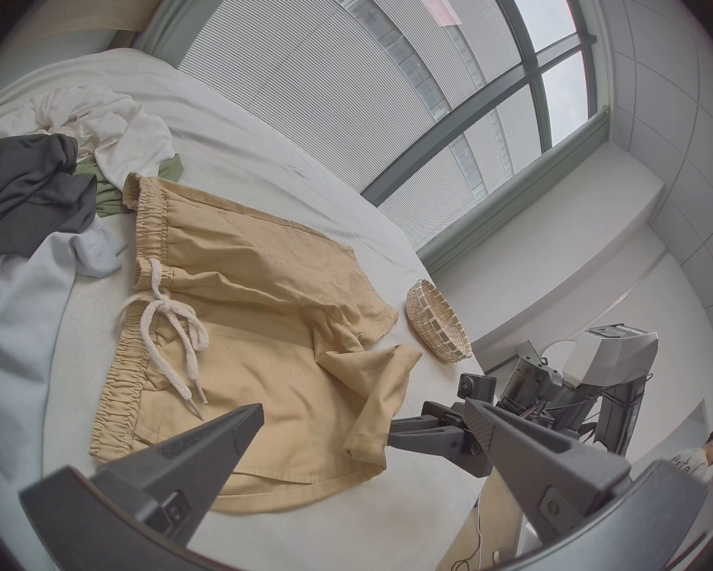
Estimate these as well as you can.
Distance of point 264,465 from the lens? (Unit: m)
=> Maybe 0.134 meters.
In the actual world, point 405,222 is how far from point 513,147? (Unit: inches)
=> roughly 43.2 inches
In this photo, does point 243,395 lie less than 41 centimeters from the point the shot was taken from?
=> Yes
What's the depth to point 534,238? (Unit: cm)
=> Somewhere near 157.6 centimeters.
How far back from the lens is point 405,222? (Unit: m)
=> The camera is 1.652 meters from point 405,222.
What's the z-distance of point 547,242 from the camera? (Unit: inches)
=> The camera is 58.8 inches from point 547,242.
